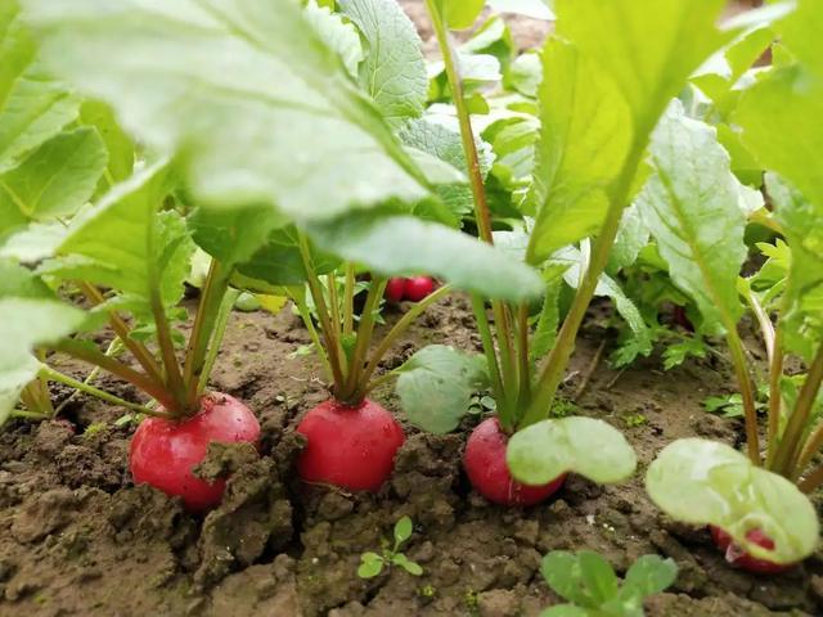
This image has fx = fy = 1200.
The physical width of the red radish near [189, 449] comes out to 0.034 metres.
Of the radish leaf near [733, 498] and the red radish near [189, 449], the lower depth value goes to the radish leaf.
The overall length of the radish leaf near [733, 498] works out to 0.038 metres.
